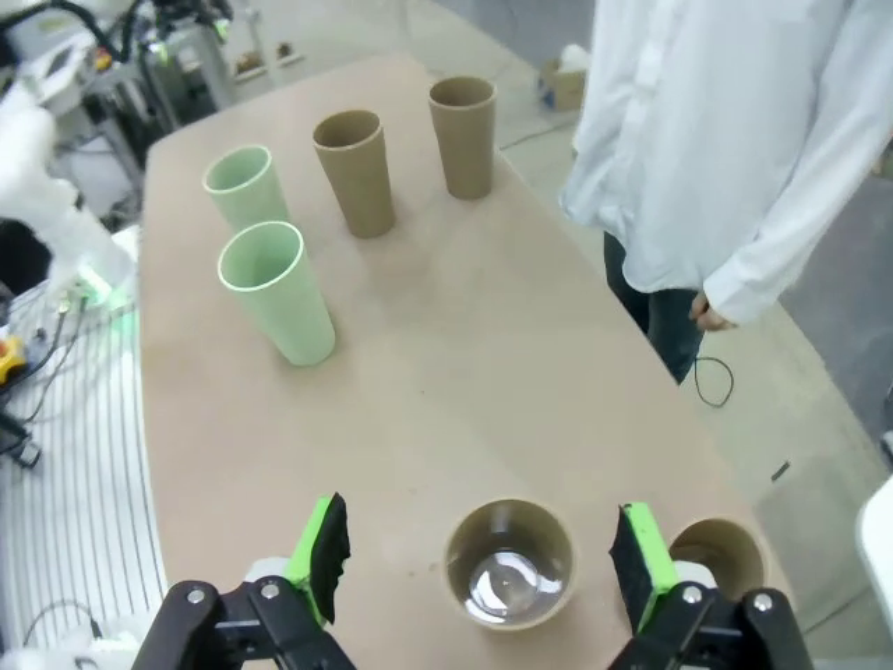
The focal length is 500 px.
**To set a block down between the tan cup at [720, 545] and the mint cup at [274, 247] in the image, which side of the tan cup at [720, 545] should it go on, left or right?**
left

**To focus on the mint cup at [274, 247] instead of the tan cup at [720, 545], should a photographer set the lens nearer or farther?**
farther

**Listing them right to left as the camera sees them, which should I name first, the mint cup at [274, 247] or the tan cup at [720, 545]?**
the tan cup

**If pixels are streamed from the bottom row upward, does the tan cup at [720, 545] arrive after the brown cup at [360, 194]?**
no

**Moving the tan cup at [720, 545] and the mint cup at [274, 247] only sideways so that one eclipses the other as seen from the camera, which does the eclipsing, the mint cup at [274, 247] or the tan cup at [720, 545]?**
the tan cup

